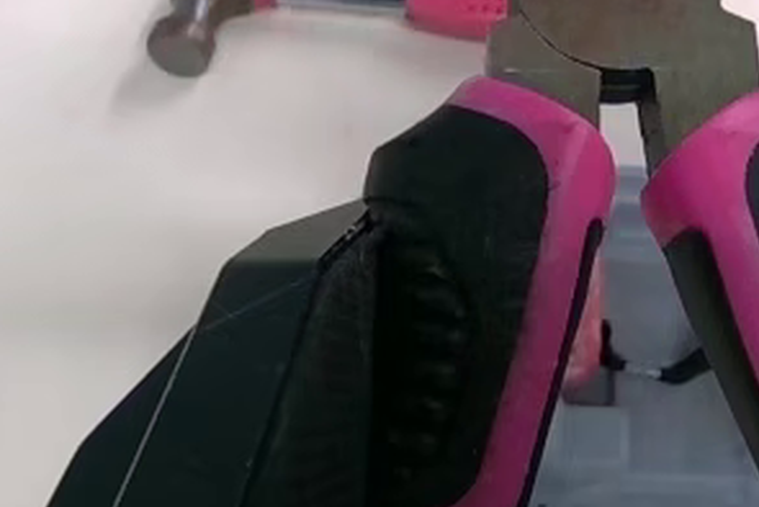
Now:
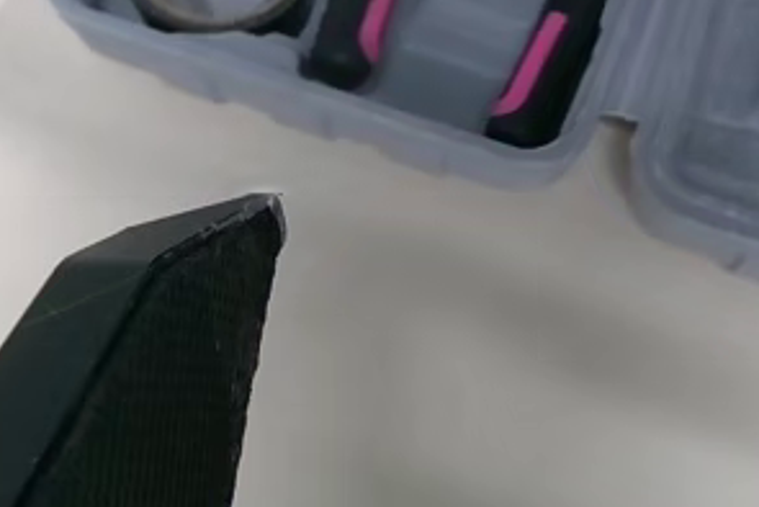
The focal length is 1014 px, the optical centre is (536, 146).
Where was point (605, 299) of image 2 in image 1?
out of view
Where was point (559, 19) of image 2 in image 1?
out of view
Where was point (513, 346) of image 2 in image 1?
out of view
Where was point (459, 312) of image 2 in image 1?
out of view
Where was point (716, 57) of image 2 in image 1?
out of view
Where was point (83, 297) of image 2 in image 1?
on the gripper
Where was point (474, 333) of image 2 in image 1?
out of view
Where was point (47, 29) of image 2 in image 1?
out of view
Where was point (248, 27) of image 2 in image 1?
out of view
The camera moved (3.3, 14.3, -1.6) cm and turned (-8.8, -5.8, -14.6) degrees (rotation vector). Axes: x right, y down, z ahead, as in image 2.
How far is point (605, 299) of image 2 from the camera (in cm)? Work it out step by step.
In image 1: out of view, so can't triangulate
Estimated depth: about 20.6 cm
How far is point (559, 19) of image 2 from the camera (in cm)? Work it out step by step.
In image 1: out of view, so can't triangulate
Estimated depth: about 22.0 cm
